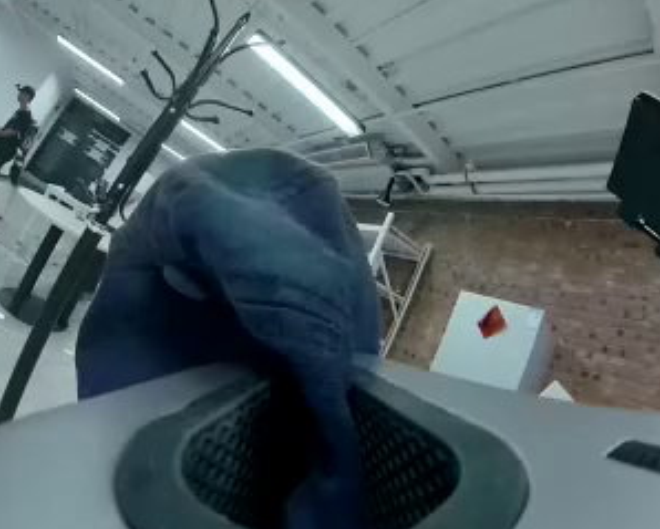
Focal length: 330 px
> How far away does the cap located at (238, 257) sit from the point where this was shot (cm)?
9.5 centimeters
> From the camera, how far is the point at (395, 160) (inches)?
123.0 inches
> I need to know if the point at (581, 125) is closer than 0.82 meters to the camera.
nope
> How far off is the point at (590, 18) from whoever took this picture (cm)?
116.2 centimeters
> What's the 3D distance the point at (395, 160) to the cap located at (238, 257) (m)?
3.260 meters
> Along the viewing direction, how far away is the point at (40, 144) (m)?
4.084 meters
